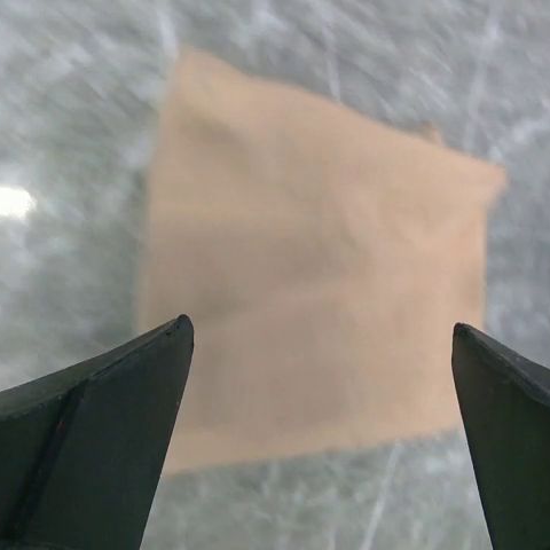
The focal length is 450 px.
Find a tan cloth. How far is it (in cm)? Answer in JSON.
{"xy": [319, 234], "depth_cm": 31.1}
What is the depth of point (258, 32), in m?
0.28
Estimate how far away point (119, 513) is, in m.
0.10
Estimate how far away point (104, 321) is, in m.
0.24
